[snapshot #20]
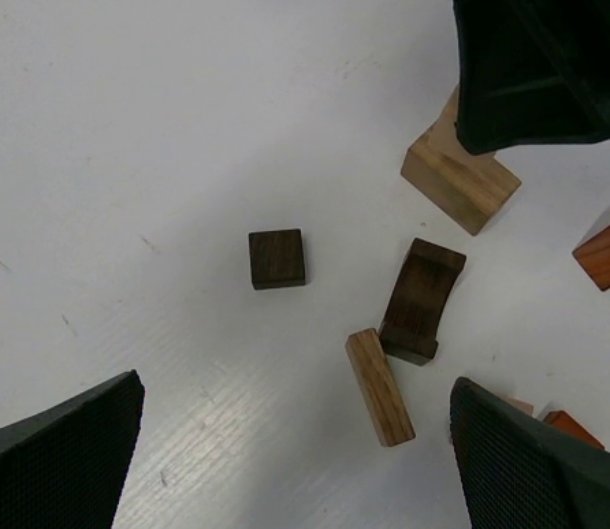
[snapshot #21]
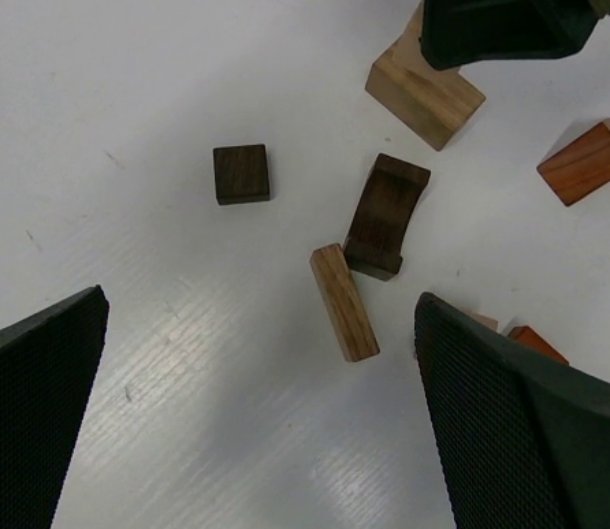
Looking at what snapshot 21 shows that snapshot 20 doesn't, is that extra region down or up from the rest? down
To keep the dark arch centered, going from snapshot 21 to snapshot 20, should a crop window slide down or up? down
